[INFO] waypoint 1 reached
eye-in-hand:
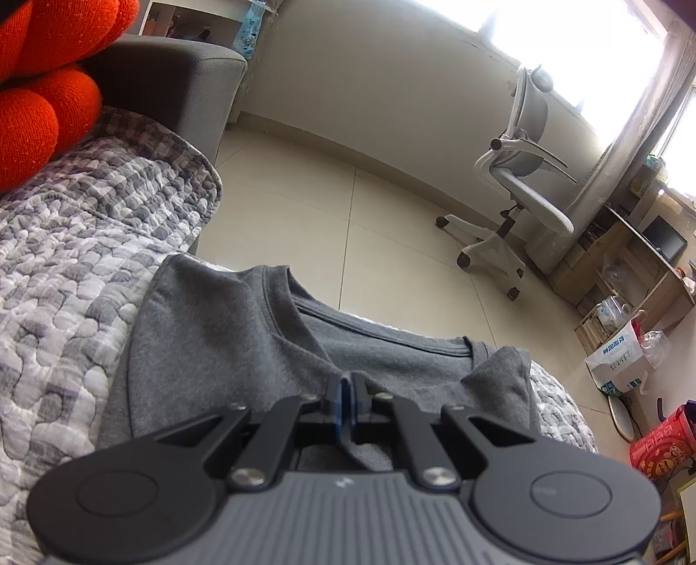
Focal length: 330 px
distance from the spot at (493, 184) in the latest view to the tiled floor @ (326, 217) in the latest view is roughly 0.8 m
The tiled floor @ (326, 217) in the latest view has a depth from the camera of 1.2 m.
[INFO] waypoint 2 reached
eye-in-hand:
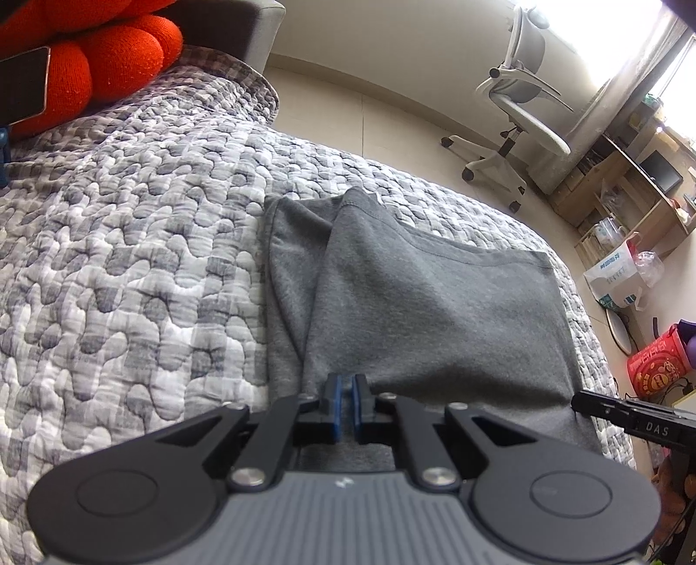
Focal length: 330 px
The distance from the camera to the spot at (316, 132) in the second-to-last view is 1.7 m.
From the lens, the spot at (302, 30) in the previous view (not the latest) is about 1.3 m away.
